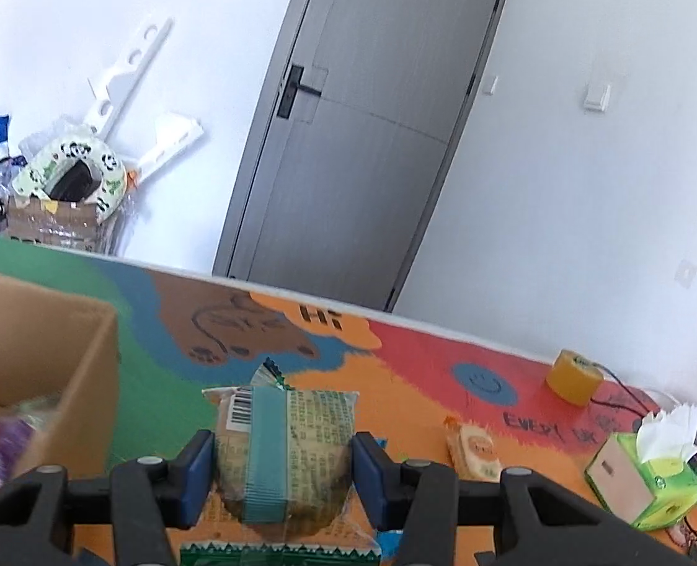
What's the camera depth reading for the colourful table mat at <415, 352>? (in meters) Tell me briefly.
About 0.557 m from the camera.
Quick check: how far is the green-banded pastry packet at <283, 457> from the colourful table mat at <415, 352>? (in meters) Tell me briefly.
approx 0.447 m
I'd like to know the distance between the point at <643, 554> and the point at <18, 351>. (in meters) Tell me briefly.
They're about 0.295 m apart.
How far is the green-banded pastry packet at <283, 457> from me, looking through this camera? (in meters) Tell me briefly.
I'd say 0.122 m.
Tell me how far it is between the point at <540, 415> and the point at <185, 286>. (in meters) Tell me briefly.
Roughly 0.452 m.
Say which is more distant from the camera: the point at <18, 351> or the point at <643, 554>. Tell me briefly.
the point at <18, 351>
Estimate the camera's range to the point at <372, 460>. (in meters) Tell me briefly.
Around 0.113 m.
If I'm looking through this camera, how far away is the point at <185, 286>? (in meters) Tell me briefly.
Roughly 0.504 m.
